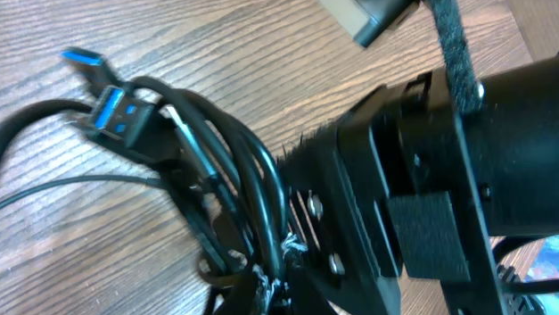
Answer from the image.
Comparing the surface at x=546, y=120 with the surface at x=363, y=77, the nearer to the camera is the surface at x=546, y=120.
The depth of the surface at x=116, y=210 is 23.3 centimeters.
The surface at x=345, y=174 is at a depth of 8.0 centimeters.
